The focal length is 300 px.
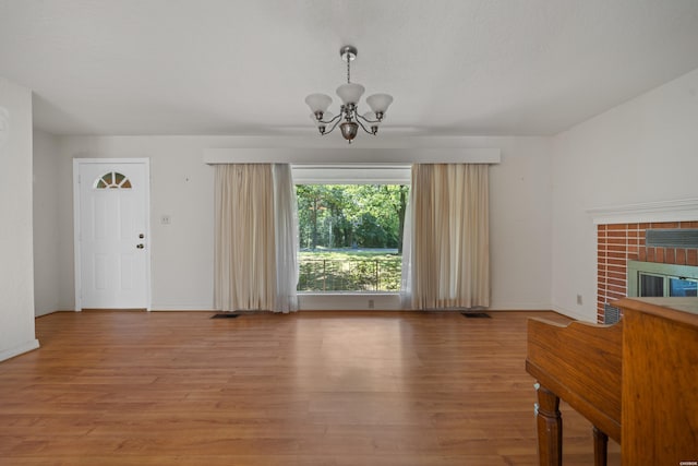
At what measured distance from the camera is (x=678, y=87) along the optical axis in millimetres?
2582

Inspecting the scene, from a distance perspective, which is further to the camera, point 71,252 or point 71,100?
point 71,252

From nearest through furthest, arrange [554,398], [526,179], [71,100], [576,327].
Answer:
[576,327], [554,398], [71,100], [526,179]

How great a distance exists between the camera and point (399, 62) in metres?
2.39

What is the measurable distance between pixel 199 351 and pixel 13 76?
9.61 ft

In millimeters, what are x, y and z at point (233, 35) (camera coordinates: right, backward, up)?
(-790, -2072, 1356)

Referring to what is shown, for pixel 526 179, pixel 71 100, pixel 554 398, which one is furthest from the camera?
pixel 526 179

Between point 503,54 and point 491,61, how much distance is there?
109mm

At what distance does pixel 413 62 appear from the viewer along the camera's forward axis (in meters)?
2.39

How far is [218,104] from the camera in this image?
125 inches

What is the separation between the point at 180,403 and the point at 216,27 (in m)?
2.50

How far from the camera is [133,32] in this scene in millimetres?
2031

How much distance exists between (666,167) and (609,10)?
5.66ft

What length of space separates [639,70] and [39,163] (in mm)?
6741

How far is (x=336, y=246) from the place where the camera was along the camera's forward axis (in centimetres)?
455

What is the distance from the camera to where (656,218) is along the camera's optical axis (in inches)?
105

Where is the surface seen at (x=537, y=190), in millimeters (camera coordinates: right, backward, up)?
(2651, -4250, 599)

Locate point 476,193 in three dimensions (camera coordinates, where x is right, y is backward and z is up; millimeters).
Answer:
(1761, -4180, 544)

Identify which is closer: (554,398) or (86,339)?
(554,398)

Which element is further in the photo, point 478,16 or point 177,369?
point 177,369

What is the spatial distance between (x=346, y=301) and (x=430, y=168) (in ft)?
7.30

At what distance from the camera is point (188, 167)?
427cm

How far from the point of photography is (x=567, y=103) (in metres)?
3.12
